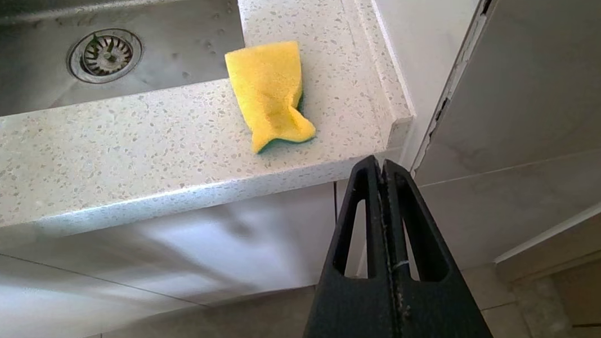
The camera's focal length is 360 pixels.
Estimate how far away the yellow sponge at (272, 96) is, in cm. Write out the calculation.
Actual size ≈ 5.0 cm
Opposite edges: (238, 103), (303, 90)
Size in the image = √((303 − 238)² + (103 − 90)²) = 66 px
Depth = focal length × actual size ÷ size in the image = 360 × 5.0 ÷ 66 = 27.3 cm
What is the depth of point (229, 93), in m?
0.290
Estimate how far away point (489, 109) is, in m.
0.238
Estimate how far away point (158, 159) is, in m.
0.265
